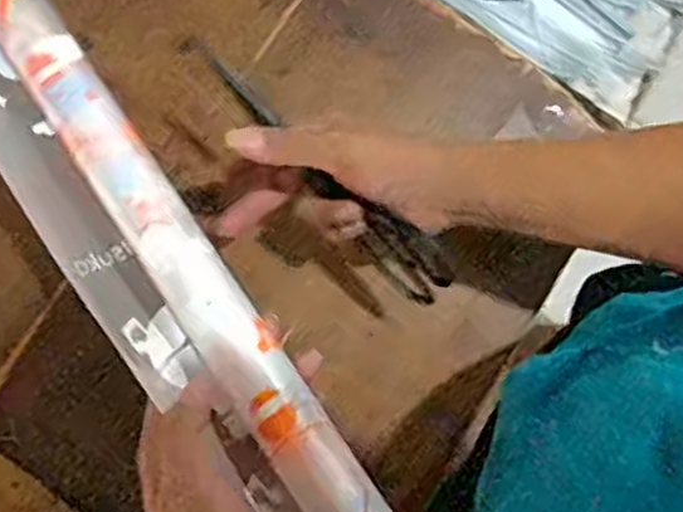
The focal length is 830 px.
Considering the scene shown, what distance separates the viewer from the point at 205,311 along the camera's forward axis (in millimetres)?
492

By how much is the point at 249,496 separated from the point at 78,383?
228 mm

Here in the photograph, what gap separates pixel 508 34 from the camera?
0.692 meters

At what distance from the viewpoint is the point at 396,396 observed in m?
0.690

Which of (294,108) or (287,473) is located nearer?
(287,473)

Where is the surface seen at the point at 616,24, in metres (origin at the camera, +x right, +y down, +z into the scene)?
(0.240, -0.202, 0.696)

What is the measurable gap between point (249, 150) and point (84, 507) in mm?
343

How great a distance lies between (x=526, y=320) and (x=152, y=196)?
322 mm

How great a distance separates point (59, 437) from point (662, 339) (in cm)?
46.0

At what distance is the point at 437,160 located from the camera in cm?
47.6

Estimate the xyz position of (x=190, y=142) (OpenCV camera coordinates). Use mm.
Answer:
(-127, -97, 689)

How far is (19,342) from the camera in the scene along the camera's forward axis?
2.202 feet

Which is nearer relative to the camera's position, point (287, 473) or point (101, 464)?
point (287, 473)

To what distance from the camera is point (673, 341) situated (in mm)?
422

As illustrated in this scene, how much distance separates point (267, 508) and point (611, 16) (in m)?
0.487

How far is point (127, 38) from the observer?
0.694m

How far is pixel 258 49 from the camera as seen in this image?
674 millimetres

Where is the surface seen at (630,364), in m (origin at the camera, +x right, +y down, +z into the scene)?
(0.149, 0.054, 0.440)

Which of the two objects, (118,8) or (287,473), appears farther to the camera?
(118,8)

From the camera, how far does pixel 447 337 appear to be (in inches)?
26.69

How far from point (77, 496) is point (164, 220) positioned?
0.907 feet
